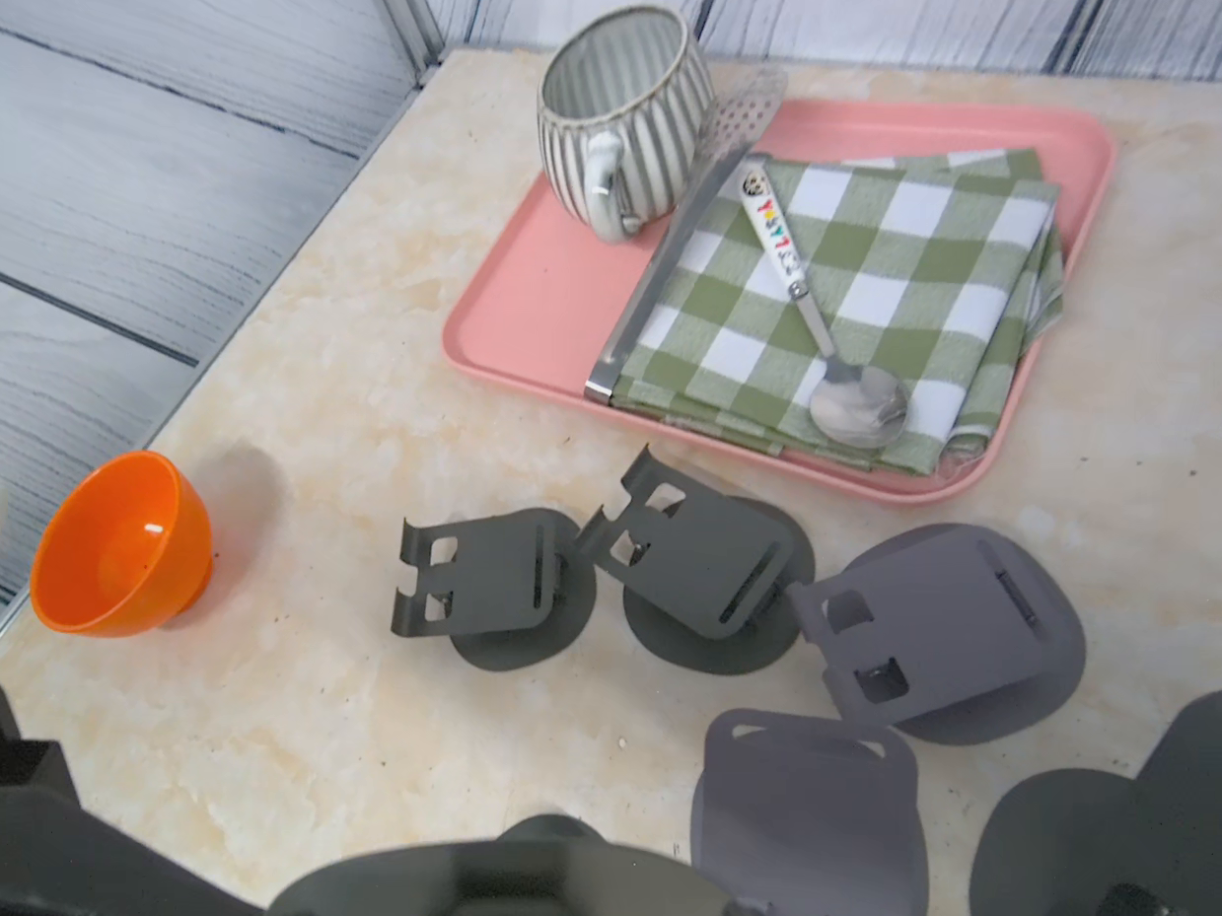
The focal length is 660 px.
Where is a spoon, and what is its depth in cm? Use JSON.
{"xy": [862, 402], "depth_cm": 29.3}
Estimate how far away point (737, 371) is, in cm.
32.6
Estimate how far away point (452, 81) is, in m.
0.563
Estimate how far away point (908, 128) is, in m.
0.362
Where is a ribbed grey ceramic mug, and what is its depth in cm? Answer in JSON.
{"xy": [611, 78], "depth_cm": 38.4}
